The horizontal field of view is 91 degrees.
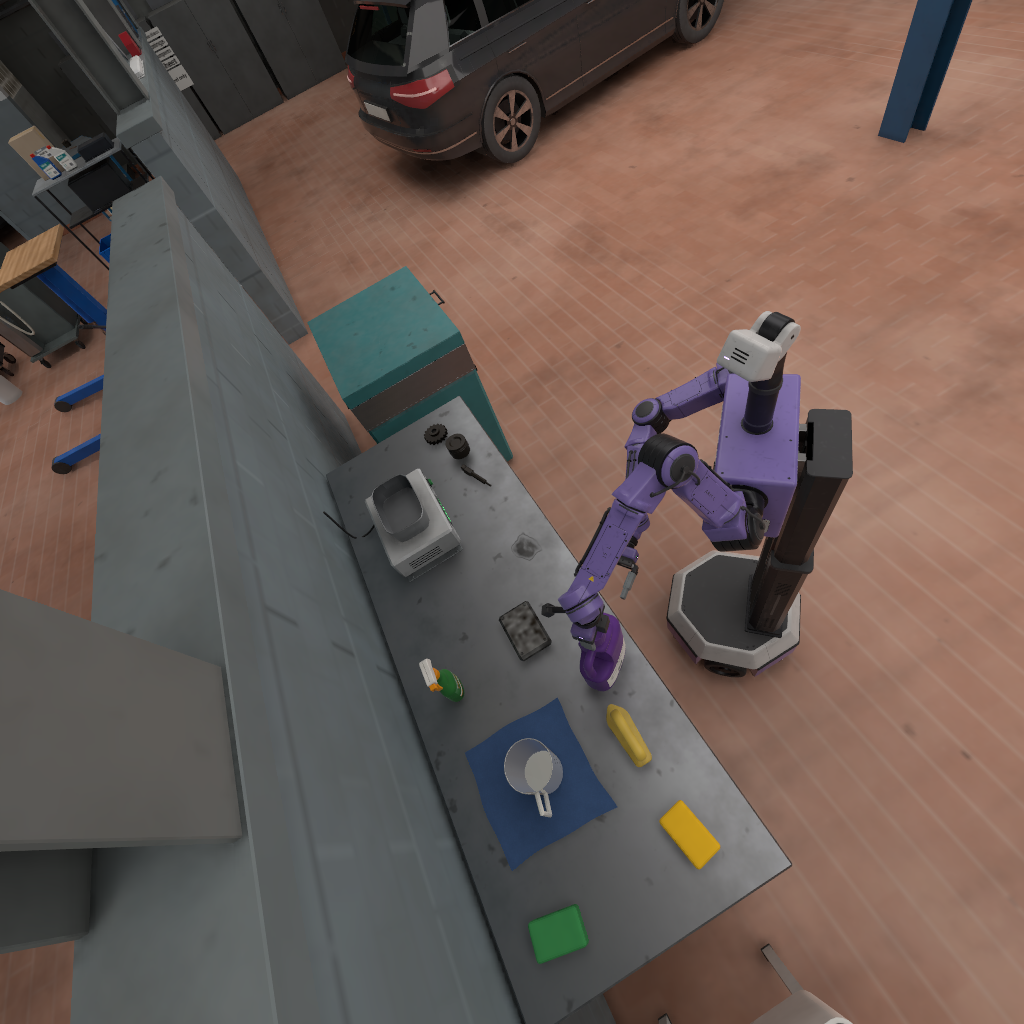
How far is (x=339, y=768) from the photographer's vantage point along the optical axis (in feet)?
3.247

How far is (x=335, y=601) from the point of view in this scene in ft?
4.817

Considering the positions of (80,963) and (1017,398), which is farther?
(1017,398)

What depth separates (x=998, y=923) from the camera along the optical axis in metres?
1.556

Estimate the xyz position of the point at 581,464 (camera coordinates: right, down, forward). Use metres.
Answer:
(0.408, -0.279, 2.913)

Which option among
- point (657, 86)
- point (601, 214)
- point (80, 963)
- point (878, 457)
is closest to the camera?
point (80, 963)

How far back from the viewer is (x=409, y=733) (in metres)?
1.424

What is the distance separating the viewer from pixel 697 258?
11.793 feet

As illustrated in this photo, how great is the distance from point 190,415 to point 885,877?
100.78 inches

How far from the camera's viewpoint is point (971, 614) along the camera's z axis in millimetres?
2003

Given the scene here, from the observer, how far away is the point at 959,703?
6.120 ft

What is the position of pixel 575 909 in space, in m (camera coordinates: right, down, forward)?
(0.143, 0.897, 1.121)

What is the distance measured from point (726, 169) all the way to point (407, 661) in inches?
182.07

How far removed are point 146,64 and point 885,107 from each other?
20.371 ft

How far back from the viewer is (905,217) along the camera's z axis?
10.666 feet

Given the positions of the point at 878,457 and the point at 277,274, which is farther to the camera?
the point at 277,274

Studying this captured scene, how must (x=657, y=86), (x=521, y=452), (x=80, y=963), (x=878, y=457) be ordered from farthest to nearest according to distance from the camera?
(x=657, y=86), (x=521, y=452), (x=878, y=457), (x=80, y=963)

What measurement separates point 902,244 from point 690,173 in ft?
6.037

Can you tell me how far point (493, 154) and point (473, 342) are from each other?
2555 mm

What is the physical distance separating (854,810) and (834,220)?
3620 millimetres

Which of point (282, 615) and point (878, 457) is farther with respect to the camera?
point (878, 457)

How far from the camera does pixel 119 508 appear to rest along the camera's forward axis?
109.3 cm

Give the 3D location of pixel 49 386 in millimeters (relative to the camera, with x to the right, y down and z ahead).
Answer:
(-4985, -1353, 5355)
